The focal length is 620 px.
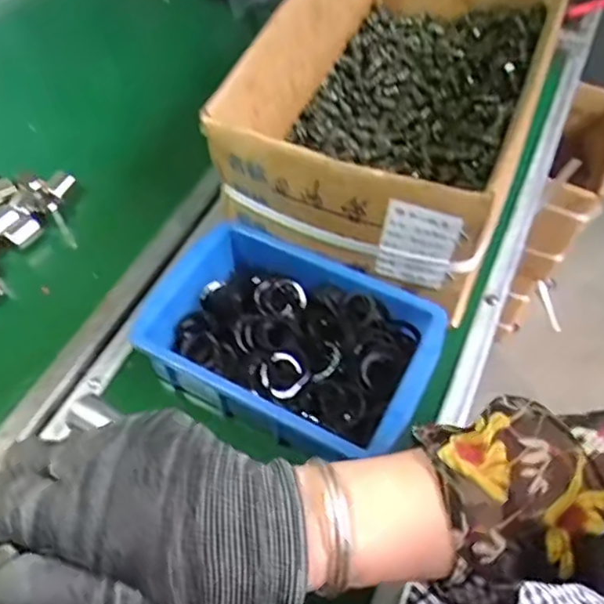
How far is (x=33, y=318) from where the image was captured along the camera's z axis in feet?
1.732

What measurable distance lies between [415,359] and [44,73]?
565 mm

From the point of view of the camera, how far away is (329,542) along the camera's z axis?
0.873 ft

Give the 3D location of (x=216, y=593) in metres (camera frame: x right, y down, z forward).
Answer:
(-0.034, 0.114, 0.245)

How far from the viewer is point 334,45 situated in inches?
25.95

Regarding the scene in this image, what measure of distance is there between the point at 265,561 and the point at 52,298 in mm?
364

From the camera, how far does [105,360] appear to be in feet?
1.632

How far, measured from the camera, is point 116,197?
59.2cm

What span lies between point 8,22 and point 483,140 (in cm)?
60.9

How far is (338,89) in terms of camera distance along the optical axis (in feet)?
2.222

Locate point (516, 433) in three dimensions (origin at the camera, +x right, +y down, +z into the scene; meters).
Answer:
(0.107, 0.066, 0.315)

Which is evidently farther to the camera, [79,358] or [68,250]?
[68,250]

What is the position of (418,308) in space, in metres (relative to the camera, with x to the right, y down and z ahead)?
(0.087, 0.004, 0.467)

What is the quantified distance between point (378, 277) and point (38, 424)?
28.2 centimetres

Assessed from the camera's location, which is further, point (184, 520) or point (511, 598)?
point (511, 598)

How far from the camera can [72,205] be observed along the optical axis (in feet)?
1.952

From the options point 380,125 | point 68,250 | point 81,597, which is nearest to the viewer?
point 81,597

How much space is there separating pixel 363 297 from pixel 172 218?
0.655ft

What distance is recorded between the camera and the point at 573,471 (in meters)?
0.299

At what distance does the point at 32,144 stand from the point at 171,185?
0.180 meters

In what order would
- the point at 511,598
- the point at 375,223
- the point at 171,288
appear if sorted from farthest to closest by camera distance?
the point at 171,288 → the point at 375,223 → the point at 511,598

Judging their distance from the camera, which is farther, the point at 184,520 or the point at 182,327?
the point at 182,327

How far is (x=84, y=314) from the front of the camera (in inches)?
20.73
